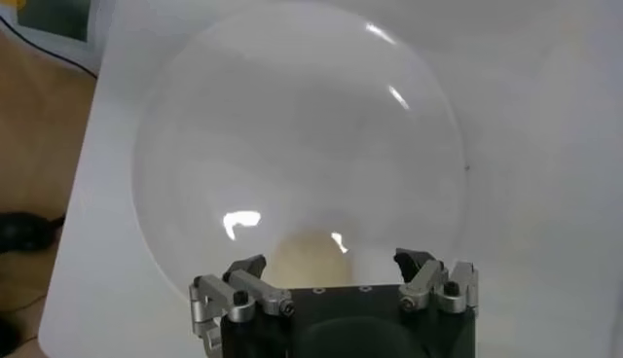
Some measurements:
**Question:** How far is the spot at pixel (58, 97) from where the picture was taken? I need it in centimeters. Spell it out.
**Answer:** Ninety-eight centimetres

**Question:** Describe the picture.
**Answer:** A black and silver robot gripper is held over a shiny white plate on a white table, with a pale beige round thing partly hidden behind the gripper.

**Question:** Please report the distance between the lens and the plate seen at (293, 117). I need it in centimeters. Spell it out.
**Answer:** Thirty-two centimetres

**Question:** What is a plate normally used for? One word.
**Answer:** Serving

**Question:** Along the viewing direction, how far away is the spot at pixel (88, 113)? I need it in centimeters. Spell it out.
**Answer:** Ninety-nine centimetres

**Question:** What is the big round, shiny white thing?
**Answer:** It is a white plate.

